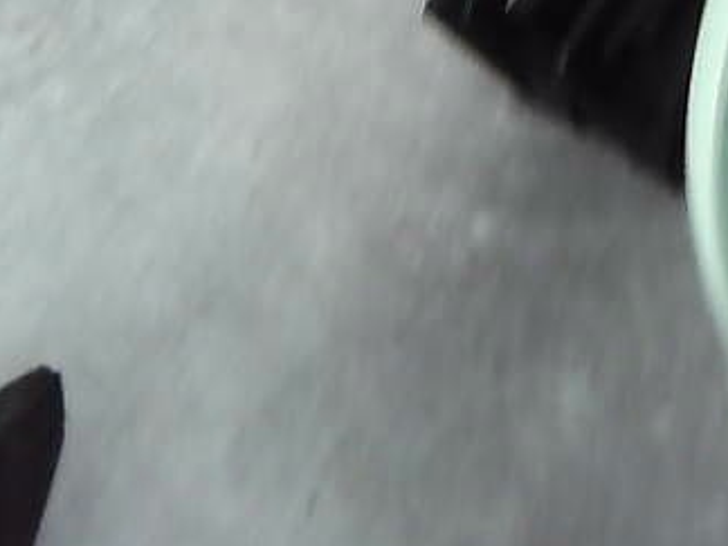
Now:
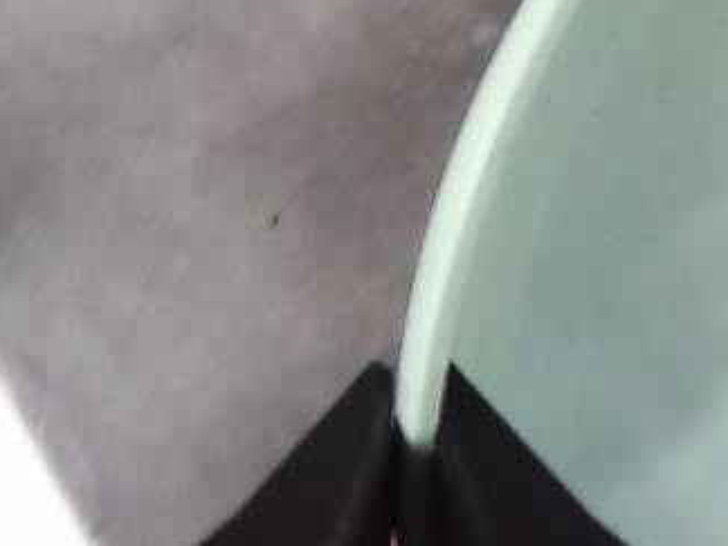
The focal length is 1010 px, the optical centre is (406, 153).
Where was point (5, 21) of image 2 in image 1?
[53, 330]
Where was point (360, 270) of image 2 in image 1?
out of view
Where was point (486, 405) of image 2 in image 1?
on the gripper
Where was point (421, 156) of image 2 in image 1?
[448, 394]
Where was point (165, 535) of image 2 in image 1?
out of view
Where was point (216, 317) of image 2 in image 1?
out of view
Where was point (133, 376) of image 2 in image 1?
out of view
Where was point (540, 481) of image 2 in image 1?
on the gripper
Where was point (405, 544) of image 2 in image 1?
on the gripper
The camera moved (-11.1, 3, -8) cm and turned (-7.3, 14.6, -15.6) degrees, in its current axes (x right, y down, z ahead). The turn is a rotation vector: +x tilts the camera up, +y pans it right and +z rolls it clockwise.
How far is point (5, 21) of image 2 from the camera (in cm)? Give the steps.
Match in image 1: (53, 330)
Lens distortion: small
Corrected for the turn = (53, 330) rotated by (7.3, -14.6, 15.6) degrees = (-287, 64)
Disparity in x = -287 - 5 = -292 px
Pixels from centre = -287 - 406 = -693 px
Depth = (focal length * move right - pixels from centre * move ahead) / disparity = (1010 * (-11.1) - (-693) * (-8)) / (-292) = (-11211 - 5544) / (-292) = -16755 / (-292) = 57.4 cm
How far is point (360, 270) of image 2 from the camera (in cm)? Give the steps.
Match in image 1: out of view, so can't triangulate
Depth ~ 46.4 cm
